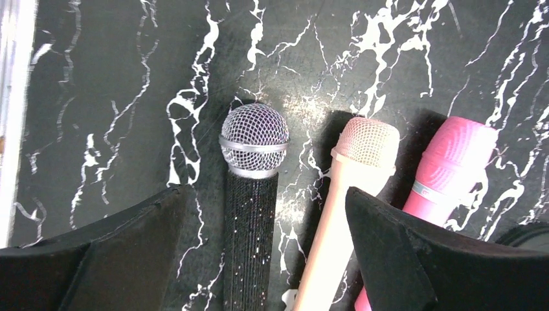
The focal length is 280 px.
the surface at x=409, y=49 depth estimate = 22.7 cm
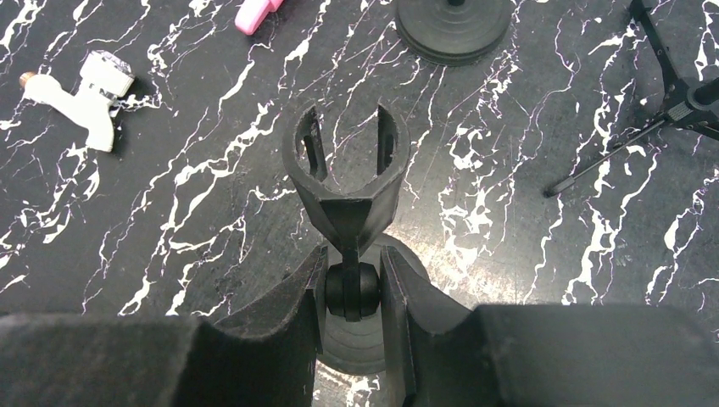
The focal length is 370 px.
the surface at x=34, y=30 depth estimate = 38.1 cm
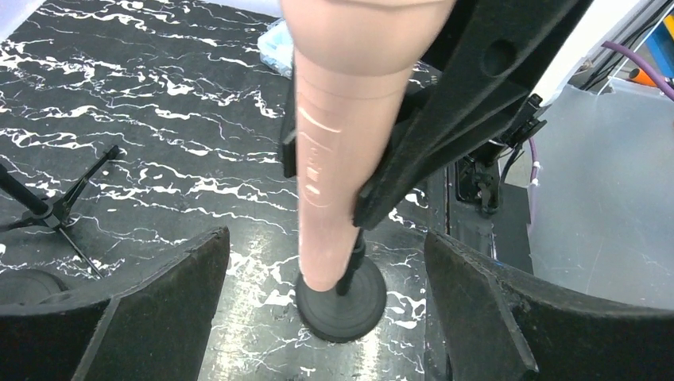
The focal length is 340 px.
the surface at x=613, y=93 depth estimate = 69.8 cm
